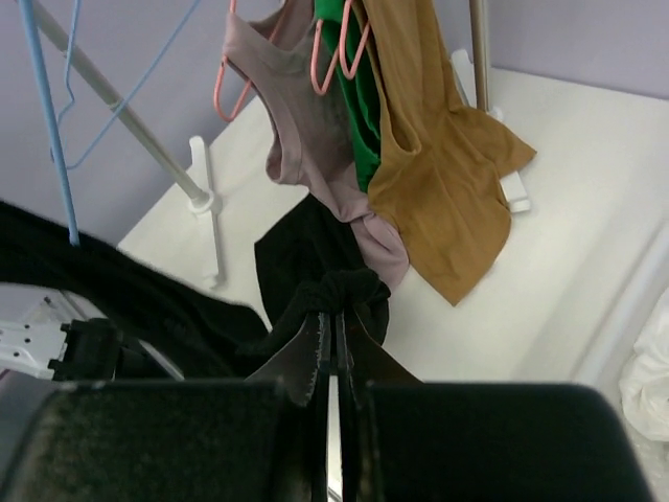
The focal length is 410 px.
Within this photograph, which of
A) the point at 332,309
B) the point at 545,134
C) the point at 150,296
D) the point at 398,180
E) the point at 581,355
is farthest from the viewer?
the point at 545,134

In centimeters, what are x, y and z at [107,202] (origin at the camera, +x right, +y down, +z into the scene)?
(-46.0, -10.6, 80.7)

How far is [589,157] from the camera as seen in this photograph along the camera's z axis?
59.6 cm

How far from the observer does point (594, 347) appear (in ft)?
1.552

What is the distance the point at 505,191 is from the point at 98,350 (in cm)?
59.6

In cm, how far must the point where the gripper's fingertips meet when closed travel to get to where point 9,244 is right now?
17.5

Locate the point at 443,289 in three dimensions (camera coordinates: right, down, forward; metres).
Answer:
(0.142, 0.045, 0.554)

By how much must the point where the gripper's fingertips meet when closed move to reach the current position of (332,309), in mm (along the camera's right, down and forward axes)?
(0, -2, -16)

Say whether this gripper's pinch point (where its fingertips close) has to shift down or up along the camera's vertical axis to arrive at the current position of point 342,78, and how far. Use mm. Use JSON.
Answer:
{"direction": "up", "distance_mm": 208}

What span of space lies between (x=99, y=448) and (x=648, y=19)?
2.466 ft

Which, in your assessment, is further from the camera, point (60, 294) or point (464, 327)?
point (60, 294)

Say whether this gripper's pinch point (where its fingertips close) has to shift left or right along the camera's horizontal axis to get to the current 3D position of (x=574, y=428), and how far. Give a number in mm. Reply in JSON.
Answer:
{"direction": "right", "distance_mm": 20}

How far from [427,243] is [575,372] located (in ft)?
0.798

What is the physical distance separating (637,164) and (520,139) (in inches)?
6.29

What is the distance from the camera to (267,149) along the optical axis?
0.810 meters

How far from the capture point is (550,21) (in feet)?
2.047

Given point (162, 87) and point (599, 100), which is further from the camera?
point (162, 87)

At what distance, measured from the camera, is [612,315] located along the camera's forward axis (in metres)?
0.484

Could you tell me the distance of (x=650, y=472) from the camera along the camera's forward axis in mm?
400

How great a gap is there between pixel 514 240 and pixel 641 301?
0.162 meters

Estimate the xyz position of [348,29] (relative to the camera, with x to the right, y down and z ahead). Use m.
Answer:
(0.009, -0.211, 0.379)

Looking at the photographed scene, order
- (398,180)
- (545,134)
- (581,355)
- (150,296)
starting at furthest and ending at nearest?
(545,134), (398,180), (581,355), (150,296)

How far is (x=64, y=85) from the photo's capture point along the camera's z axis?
0.663 metres

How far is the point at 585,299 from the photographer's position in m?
0.501

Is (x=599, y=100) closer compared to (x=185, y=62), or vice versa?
(x=599, y=100)

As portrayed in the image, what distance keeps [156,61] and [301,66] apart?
0.399m

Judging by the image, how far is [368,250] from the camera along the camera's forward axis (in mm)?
602
